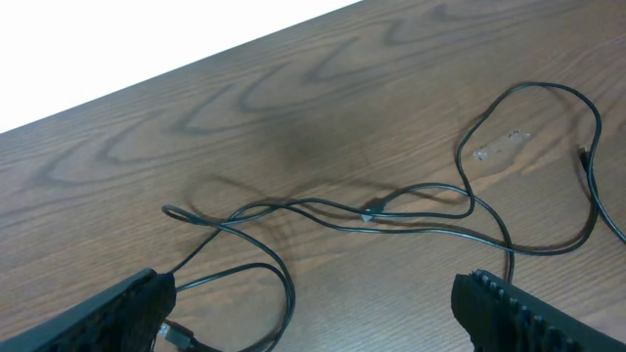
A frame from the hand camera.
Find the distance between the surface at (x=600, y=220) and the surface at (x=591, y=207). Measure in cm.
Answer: Taking depth into account, the surface at (x=600, y=220) and the surface at (x=591, y=207) are 1.6 centimetres apart.
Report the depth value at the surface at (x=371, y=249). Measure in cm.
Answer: The camera sees the surface at (x=371, y=249) at a depth of 37.3 centimetres.
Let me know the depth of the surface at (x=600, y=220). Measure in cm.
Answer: The distance from the camera to the surface at (x=600, y=220) comes out to 37.0 centimetres.
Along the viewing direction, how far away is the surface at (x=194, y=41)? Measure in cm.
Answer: From where the picture was taken, the surface at (x=194, y=41) is about 45.4 centimetres away.
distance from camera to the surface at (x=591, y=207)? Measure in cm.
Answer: The camera sees the surface at (x=591, y=207) at a depth of 37.5 centimetres.
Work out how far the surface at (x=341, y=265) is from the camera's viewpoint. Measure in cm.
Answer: The surface at (x=341, y=265) is at a depth of 36.9 centimetres.
